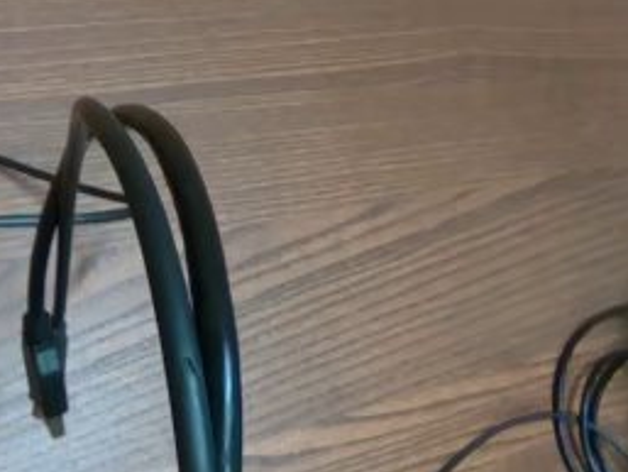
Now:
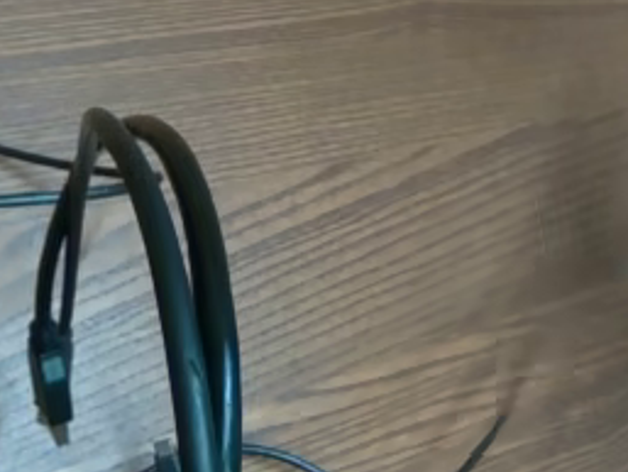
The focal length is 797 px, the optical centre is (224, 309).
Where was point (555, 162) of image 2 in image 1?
[591, 209]
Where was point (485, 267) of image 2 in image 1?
[519, 307]
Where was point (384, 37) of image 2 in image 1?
[429, 86]
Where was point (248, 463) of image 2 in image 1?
out of view
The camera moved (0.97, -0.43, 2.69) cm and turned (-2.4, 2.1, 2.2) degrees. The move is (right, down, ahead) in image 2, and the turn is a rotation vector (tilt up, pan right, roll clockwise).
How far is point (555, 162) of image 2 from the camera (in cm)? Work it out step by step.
Same point in image 1: (591, 209)
Lens distortion: small
With the camera's turn undone = (591, 209) rotated by (2.4, -2.1, -2.2) degrees = (554, 163)
Disparity in x = 554 - 555 = -1 px, too small to triangulate
Estimated depth ≈ 55.2 cm
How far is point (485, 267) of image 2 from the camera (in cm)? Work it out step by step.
Same point in image 1: (519, 307)
Lens distortion: small
With the camera's turn undone = (519, 307) rotated by (2.4, -2.1, -2.2) degrees = (486, 263)
Disparity in y = 263 - 267 = -4 px, too small to triangulate
Estimated depth ≈ 49.9 cm
